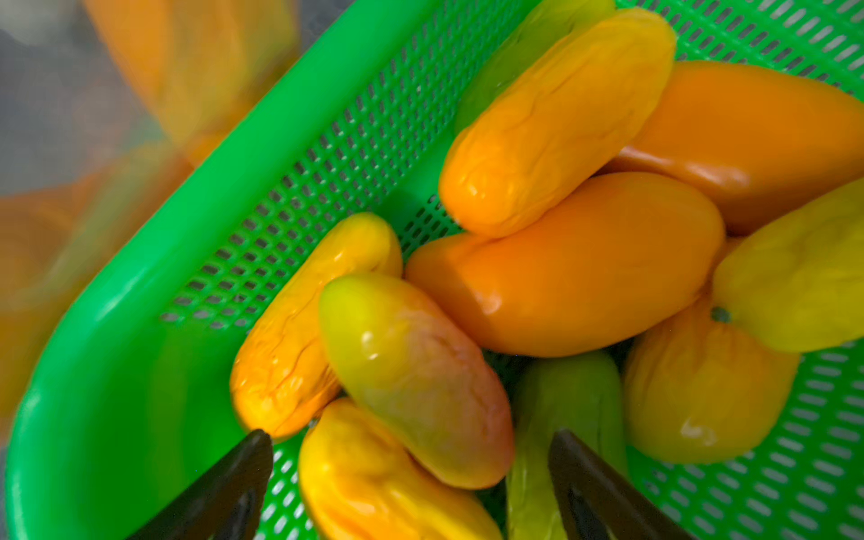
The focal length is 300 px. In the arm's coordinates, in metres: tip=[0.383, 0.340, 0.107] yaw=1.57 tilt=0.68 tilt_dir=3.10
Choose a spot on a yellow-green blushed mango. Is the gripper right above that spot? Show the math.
Yellow-green blushed mango: pixel (411, 374)
Going straight down, the gripper lands at: (417, 430)
Gap right in the picture ≈ -0.003 m
Gap up in the picture ≈ 0.019 m
Picture right, in the arm's axes = (cos(yaw), sin(yaw)) = (cos(1.57), sin(1.57)) = (0.001, 1.000)
Picture up, in the arm's axes = (-sin(yaw), cos(yaw)) = (-1.000, 0.001)
Move = gap right · picture right + gap up · picture up = -0.003 · (0.001, 1.000) + 0.019 · (-1.000, 0.001) = (-0.019, -0.003) m
Goal = tip + move = (0.383, 0.340) + (-0.019, -0.003) = (0.364, 0.337) m
Distance to move = √((-0.019)² + (-0.003)²) = 0.019 m
Lined up (within 0.02 m)? 0.019 < 0.02, so yes
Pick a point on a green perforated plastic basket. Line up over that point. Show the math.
Green perforated plastic basket: pixel (117, 327)
Going straight down, the gripper lands at: (417, 430)
Gap right in the picture ≈ -0.099 m
Gap up in the picture ≈ 0.033 m
Picture right, in the arm's axes = (cos(yaw), sin(yaw)) = (cos(1.57), sin(1.57)) = (0.001, 1.000)
Picture up, in the arm's axes = (-sin(yaw), cos(yaw)) = (-1.000, 0.001)
Move = gap right · picture right + gap up · picture up = -0.099 · (0.001, 1.000) + 0.033 · (-1.000, 0.001) = (-0.033, -0.099) m
Goal = tip + move = (0.383, 0.340) + (-0.033, -0.099) = (0.350, 0.241) m
Distance to move = √((-0.033)² + (-0.099)²) = 0.104 m
Lined up to begin with (within 0.02 m)? 0.104 ≥ 0.02, so no
